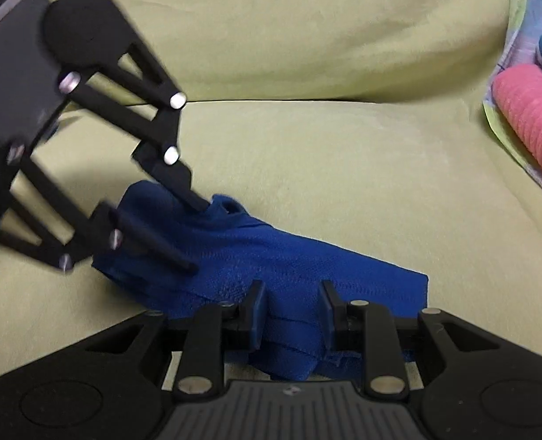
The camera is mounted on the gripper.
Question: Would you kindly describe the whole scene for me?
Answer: A piece of dark blue fabric lies folded and rumpled on a pale yellow-green padded surface, with a black robotic gripper reaching in from the left. Two more black fingers stand at the bottom edge, and something pink is partly visible at the upper right.

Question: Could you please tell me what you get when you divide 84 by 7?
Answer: Dividing 84 by 7 gives 12.

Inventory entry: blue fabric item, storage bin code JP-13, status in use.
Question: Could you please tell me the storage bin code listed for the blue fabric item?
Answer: JP-13

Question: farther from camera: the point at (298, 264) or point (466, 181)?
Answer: point (466, 181)

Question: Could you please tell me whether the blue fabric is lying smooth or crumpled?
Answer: Crumpled, with visible folds

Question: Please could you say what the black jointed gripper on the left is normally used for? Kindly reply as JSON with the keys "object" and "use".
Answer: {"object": "black jointed gripper", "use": "grasping and moving objects"}

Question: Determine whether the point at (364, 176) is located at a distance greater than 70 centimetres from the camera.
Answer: No.

